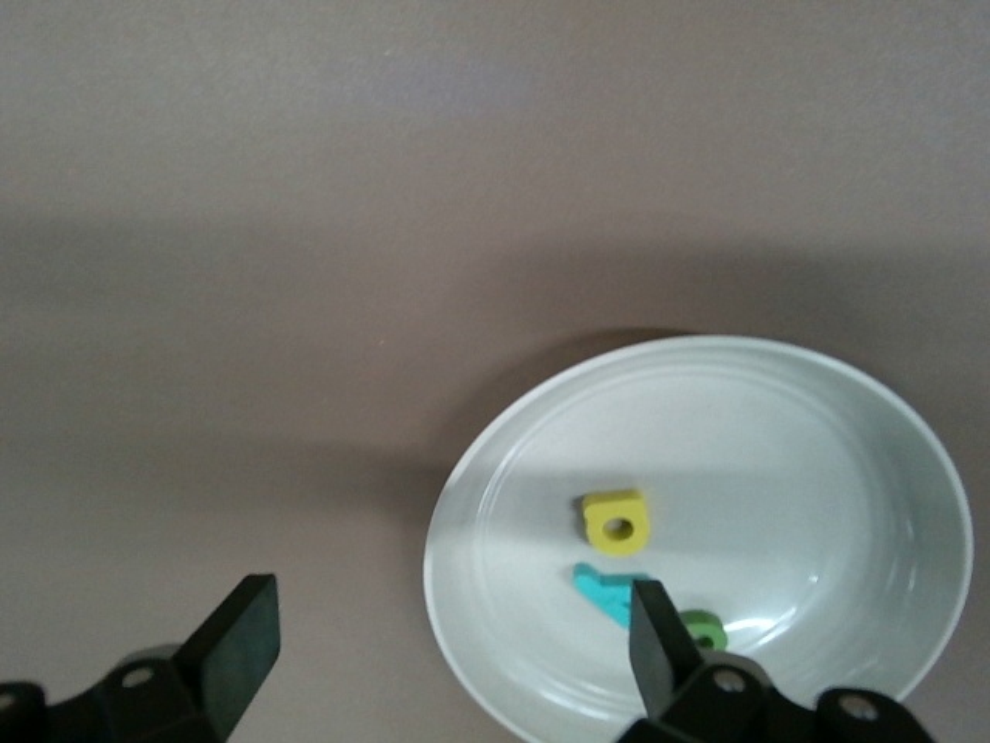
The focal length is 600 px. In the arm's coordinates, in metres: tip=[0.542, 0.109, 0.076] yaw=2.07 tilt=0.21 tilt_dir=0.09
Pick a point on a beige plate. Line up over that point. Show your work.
Beige plate: pixel (805, 465)
Where the gripper would land: (482, 482)
Gap right in the picture ≈ 0.121 m
Gap up in the picture ≈ 0.005 m
Picture right, in the arm's axes = (cos(yaw), sin(yaw)) = (cos(2.07), sin(2.07)) = (-0.479, 0.878)
Picture up, in the arm's axes = (-sin(yaw), cos(yaw)) = (-0.878, -0.479)
Move = gap right * picture right + gap up * picture up = 0.121 * (-0.479, 0.878) + 0.005 * (-0.878, -0.479) = (-0.062, 0.104) m
New position = tip + move = (0.542, 0.109) + (-0.062, 0.104) = (0.480, 0.213) m
Length of the move = sqrt((-0.062)^2 + 0.104^2) = 0.121 m
Already lined up (within 0.02 m)? 0.121 >= 0.02, so no
